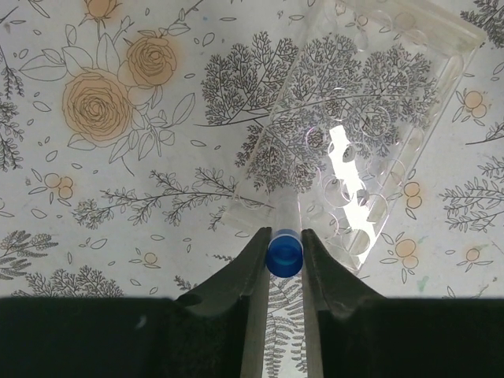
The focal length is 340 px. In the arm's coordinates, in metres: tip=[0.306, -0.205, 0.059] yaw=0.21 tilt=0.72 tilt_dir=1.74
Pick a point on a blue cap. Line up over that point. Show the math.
Blue cap: at (284, 248)
Spot straight below the gripper: (287, 235)
Error right in the picture ≈ -0.001 m
Error up in the picture ≈ 0.004 m
Picture right, in the arm's axes = (cos(yaw), sin(yaw)) = (cos(0.21), sin(0.21)) = (0.978, 0.208)
Picture up, in the arm's axes = (-sin(yaw), cos(yaw)) = (-0.208, 0.978)
Move = error right × picture right + error up × picture up = -0.001 × (0.978, 0.208) + 0.004 × (-0.208, 0.978) = (-0.002, 0.004) m
New position = tip + move = (0.306, -0.205) + (-0.002, 0.004) = (0.304, -0.201) m
Distance to move = √((-0.002)² + 0.004²) = 0.004 m
Lined up already (within 0.02 m)? 0.004 < 0.02, so yes
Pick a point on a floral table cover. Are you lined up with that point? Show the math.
Floral table cover: at (108, 133)
Spot straight below the gripper: (287, 235)
Error right in the picture ≈ -0.101 m
Error up in the picture ≈ 0.044 m
Picture right, in the arm's axes = (cos(yaw), sin(yaw)) = (cos(0.21), sin(0.21)) = (0.978, 0.208)
Picture up, in the arm's axes = (-sin(yaw), cos(yaw)) = (-0.208, 0.978)
Move = error right × picture right + error up × picture up = -0.101 × (0.978, 0.208) + 0.044 × (-0.208, 0.978) = (-0.108, 0.022) m
New position = tip + move = (0.306, -0.205) + (-0.108, 0.022) = (0.198, -0.183) m
Distance to move = √((-0.108)² + 0.022²) = 0.110 m
Lined up (within 0.02 m)? 0.110 ≥ 0.02, so no
